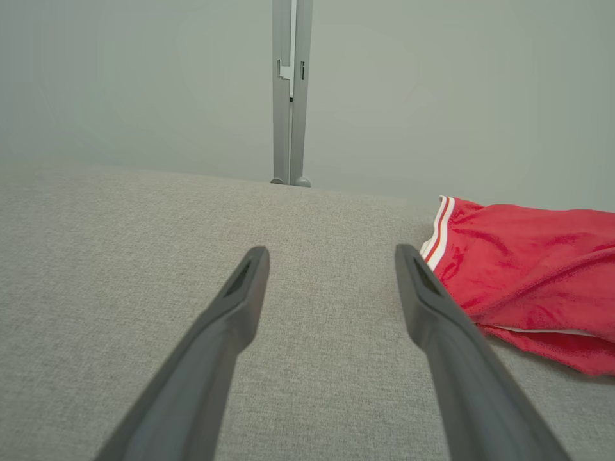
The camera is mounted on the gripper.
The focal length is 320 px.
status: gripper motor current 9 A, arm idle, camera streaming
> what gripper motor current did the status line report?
9 A
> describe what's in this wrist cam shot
Two dark gripper fingers point over a grey fabric-like surface with a crumpled red cloth on the right and a pale wall with metal uprights behind.
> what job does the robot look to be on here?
It looks like it's about to handle or fold a piece of cloth.
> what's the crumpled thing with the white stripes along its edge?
red cloth, likely a garment
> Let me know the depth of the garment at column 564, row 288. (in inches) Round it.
9
